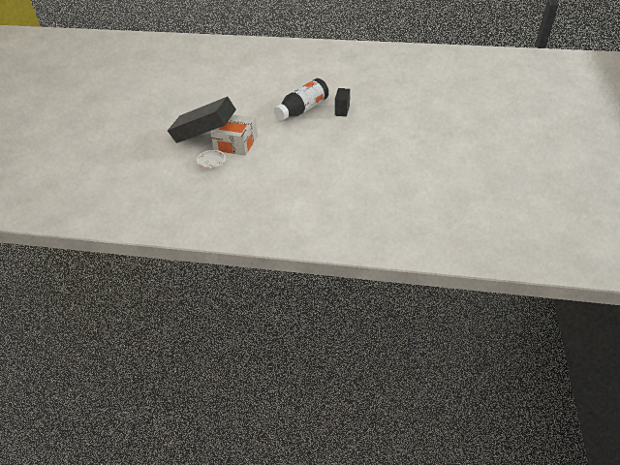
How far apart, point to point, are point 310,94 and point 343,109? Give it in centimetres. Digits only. 7.5
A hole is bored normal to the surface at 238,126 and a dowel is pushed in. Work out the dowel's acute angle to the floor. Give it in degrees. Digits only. 90
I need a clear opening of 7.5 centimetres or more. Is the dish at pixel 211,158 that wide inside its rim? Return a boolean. False
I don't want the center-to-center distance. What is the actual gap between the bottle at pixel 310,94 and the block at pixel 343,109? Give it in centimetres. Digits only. 2.1
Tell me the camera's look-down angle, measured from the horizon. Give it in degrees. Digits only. 44
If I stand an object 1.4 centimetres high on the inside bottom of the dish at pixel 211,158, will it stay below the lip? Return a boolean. False
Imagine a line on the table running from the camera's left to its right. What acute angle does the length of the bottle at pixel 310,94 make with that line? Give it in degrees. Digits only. 48
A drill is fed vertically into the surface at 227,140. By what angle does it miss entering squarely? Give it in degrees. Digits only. 90
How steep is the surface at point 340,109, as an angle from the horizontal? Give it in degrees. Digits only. 90
